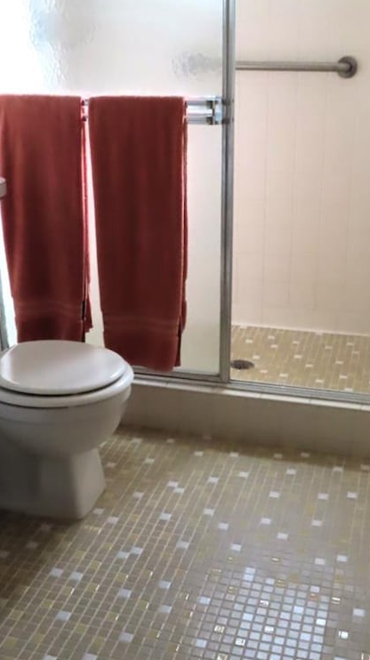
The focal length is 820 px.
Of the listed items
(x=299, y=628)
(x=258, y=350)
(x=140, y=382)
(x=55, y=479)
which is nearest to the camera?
(x=299, y=628)

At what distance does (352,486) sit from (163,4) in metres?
1.50

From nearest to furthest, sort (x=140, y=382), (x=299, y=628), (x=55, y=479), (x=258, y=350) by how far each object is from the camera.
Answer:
(x=299, y=628) → (x=55, y=479) → (x=140, y=382) → (x=258, y=350)

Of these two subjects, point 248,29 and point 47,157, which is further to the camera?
point 248,29

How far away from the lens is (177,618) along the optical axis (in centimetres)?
186

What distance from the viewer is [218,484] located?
2.41 meters

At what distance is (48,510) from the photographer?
2238 millimetres

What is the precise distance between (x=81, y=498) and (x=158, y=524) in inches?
8.8

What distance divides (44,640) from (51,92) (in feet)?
5.22

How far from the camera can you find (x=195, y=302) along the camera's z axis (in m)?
2.63

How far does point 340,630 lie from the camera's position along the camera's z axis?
5.98 ft

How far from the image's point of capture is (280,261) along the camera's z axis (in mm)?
3371

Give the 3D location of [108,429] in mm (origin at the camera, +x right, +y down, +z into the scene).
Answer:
(-203, 261, 2143)

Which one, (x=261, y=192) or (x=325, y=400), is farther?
(x=261, y=192)

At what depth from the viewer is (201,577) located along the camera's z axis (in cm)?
200

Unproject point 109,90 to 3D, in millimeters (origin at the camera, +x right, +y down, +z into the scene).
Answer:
(-226, -719, 2452)

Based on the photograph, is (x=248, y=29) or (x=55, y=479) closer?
(x=55, y=479)

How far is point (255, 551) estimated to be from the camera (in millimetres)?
2100

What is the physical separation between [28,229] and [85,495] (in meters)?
0.88

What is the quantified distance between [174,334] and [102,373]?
0.48m

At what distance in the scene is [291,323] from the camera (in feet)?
11.3

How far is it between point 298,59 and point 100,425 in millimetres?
1738

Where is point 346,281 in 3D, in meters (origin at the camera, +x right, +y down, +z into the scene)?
(0.66, -0.20, 3.32)
